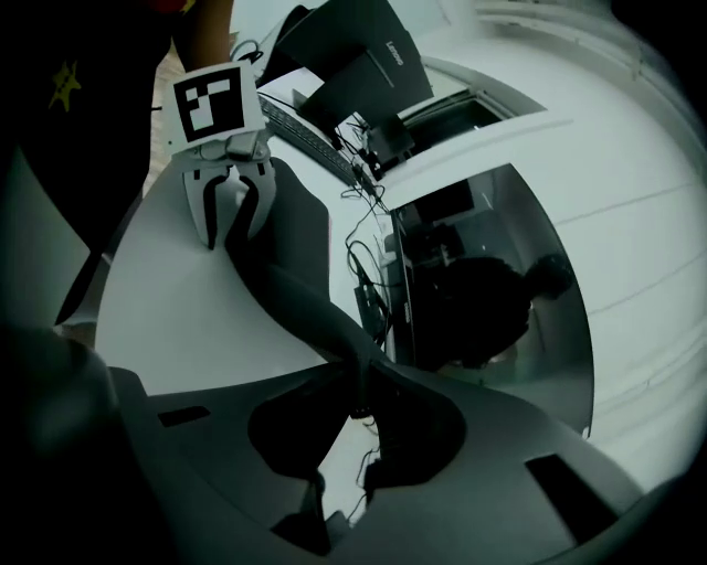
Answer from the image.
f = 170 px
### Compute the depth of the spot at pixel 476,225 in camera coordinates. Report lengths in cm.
Close to 31.6 cm.

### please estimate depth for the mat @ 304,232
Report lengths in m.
Somewhere near 0.316 m.

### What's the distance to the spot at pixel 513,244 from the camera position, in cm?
Its depth is about 26.0 cm.

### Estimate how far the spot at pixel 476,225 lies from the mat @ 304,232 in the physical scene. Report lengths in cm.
Best guess: 36.9 cm.

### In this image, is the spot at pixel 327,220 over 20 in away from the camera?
No

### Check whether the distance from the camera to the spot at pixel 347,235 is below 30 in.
Yes

